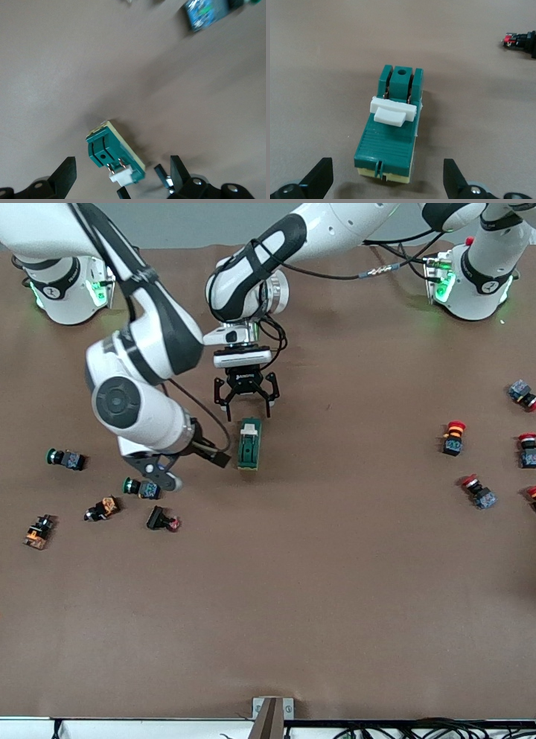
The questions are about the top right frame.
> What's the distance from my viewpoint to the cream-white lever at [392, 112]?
0.152 meters
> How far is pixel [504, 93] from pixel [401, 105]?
0.156 meters
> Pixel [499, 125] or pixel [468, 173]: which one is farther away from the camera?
Pixel [499, 125]
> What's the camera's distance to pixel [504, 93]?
0.240 meters
